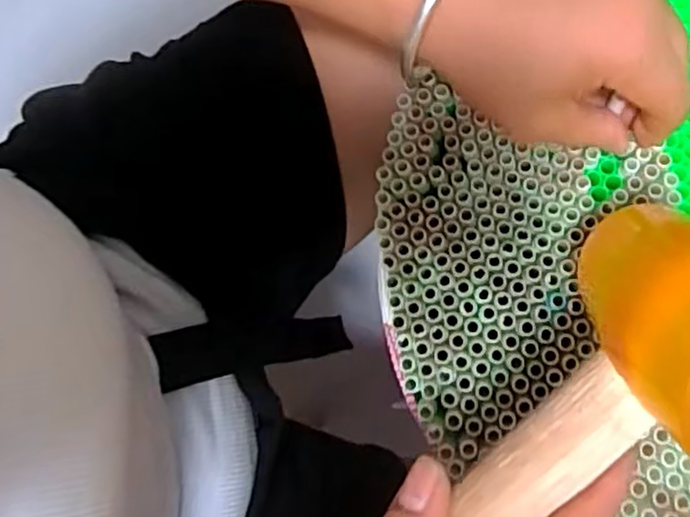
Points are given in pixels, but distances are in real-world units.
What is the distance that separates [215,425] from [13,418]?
15.1 centimetres

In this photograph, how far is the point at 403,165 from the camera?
1.051 ft

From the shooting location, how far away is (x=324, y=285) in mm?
880

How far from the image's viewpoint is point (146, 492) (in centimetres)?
36.4

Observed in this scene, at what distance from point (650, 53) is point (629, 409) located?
12.1 cm

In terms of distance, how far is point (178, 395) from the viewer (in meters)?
0.398

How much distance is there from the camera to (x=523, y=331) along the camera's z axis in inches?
12.00

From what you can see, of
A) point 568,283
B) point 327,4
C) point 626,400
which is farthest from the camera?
point 568,283

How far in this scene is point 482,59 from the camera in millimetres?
241

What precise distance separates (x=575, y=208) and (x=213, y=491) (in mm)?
241

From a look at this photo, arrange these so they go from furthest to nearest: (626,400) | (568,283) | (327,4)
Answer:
1. (568,283)
2. (327,4)
3. (626,400)

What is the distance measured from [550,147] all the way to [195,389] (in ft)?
0.761

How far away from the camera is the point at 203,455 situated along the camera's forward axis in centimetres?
40.1

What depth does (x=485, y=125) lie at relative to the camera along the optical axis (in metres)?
0.312

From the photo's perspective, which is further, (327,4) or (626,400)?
(327,4)

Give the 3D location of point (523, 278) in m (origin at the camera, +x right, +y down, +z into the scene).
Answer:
(0.083, 0.009, 0.306)

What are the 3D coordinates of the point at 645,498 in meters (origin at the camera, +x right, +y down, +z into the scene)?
(0.129, 0.101, 0.289)

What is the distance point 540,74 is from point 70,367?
8.11 inches

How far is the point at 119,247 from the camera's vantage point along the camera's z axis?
16.35 inches

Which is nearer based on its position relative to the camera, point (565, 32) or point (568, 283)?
point (565, 32)

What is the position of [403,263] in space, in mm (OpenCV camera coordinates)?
(29, 1, 319)

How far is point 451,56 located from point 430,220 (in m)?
0.091

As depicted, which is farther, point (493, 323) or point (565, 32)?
point (493, 323)
